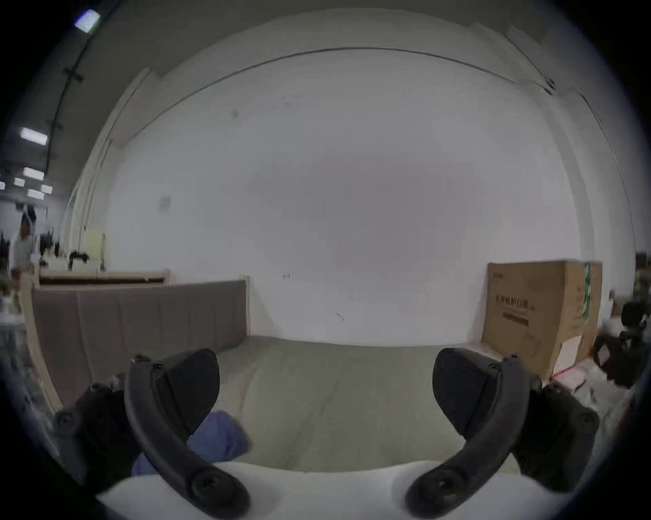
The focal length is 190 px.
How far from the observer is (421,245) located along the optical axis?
3.313 ft

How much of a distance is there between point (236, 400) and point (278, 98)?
2034 mm

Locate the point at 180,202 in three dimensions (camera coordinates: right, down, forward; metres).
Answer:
(-1.333, -0.533, 1.391)

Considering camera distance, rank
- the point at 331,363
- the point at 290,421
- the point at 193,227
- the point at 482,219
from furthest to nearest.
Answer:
the point at 193,227 > the point at 482,219 > the point at 331,363 > the point at 290,421

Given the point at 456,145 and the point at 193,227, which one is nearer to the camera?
the point at 456,145

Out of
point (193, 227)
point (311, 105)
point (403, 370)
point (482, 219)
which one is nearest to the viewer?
point (403, 370)

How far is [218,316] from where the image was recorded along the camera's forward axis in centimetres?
83.0

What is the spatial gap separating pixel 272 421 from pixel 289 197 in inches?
45.59

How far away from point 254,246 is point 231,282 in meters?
0.323

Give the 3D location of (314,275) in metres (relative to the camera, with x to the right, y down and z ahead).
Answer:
(-0.066, 0.087, 1.122)

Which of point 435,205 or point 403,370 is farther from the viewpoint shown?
point 435,205

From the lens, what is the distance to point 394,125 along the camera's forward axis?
1051mm

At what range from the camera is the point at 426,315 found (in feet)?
3.217

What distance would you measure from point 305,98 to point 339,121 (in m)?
0.440

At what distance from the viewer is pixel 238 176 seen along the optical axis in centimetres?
126.7

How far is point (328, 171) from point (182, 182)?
1.418 m

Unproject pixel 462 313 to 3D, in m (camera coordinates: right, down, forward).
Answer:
(0.813, 0.317, 0.935)

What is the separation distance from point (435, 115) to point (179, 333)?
1.959 meters

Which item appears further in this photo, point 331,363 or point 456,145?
point 456,145

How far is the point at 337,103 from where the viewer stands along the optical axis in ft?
3.741

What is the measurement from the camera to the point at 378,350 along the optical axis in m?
0.939

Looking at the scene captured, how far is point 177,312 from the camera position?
1.940ft

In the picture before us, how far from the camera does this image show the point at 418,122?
1013 mm
